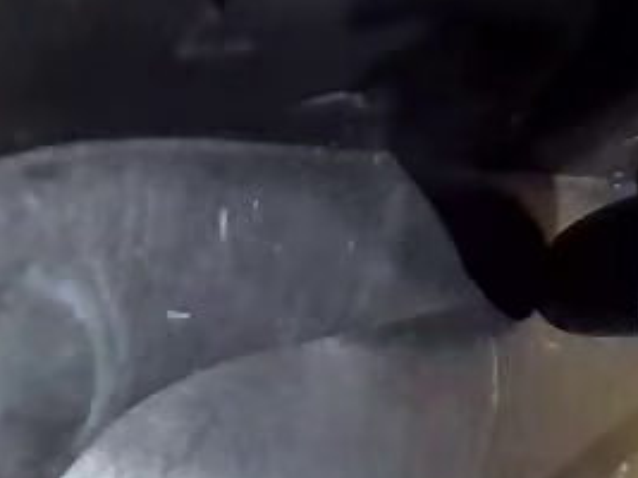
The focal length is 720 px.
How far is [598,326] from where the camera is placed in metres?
0.113

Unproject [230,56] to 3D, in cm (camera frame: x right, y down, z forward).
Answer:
(-1.1, -2.3, 10.1)

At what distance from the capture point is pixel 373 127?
0.113 metres

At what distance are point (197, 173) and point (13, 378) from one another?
36 mm

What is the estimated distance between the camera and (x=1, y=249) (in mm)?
91

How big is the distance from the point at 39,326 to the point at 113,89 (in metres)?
0.031

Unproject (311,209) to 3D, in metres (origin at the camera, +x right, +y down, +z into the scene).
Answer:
(-0.001, -0.004, 0.108)

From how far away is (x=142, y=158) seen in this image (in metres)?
0.102

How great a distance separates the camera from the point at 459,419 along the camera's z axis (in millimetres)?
121

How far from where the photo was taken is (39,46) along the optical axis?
91 mm

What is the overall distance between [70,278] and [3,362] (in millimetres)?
14

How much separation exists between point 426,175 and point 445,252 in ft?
0.042

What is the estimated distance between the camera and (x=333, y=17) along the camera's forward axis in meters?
0.108

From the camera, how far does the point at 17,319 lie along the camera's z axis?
0.092 meters

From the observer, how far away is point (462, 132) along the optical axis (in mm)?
119

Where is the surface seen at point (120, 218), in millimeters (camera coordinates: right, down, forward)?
(-25, -2, 98)
